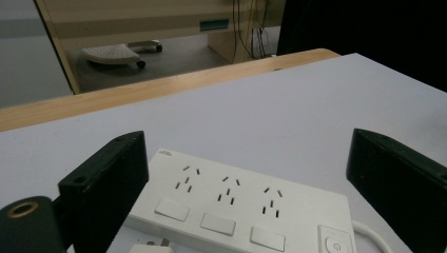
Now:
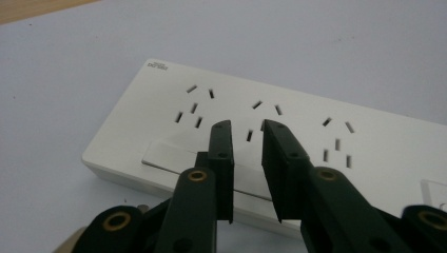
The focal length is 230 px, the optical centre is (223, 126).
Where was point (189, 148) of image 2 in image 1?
[183, 204]
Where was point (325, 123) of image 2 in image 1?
[265, 191]
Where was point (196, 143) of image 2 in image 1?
[188, 202]
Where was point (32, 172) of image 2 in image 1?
hidden
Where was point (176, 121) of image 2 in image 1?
[176, 188]
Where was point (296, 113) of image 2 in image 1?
[248, 184]
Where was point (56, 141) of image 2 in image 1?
hidden
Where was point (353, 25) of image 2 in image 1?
[294, 127]
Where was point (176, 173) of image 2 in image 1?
[174, 219]
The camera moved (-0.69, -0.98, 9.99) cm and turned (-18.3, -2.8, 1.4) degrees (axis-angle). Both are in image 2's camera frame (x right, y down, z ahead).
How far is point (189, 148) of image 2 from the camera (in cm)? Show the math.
Match in image 1: (183, 204)
Lens distortion: small
Corrected for the turn = (183, 204) rotated by (18.3, 2.8, -1.4) degrees = (197, 128)
Parallax in y = 128 - 148 = -20 px
Pixels from centre = 128 - 126 = 2 px
Depth = (focal length * move down - pixels from centre * move ahead) / parallax = (230 * (-0.98) - 2 * 9.99) / (-20) = (-225.4 - 19.98) / (-20) = -245.38 / (-20) = 12.3 cm
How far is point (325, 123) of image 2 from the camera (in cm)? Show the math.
Match in image 1: (265, 191)
Lens distortion: small
Corrected for the turn = (265, 191) rotated by (18.3, 2.8, -1.4) degrees = (276, 115)
Parallax in x = 276 - 325 = -49 px
Pixels from centre = 276 - 223 = 53 px
Depth = (focal length * move right - pixels from centre * move ahead) / parallax = (230 * (-0.69) - 53 * 9.99) / (-49) = (-158.7 - 529.47) / (-49) = -688.17 / (-49) = 14.0 cm
